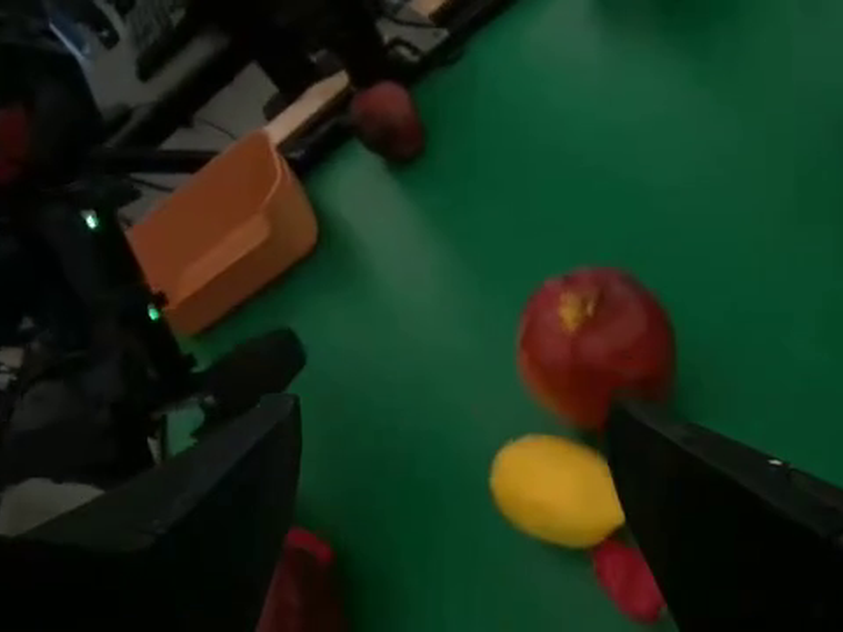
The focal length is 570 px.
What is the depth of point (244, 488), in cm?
7.7
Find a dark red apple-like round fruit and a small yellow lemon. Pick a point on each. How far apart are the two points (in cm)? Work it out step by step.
Dark red apple-like round fruit: at (598, 332), depth ≈ 25.4 cm
Small yellow lemon: at (550, 474), depth ≈ 26.6 cm
Gap in the image plane ≈ 6.9 cm
Depth gap = 26.6 − 25.4 = 1.2 cm
Distance = √(gap in the image plane² + depth gap²) = √(6.9² + 1.2²) = 7.0 cm
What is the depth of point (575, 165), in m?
0.43
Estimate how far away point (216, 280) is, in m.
0.52
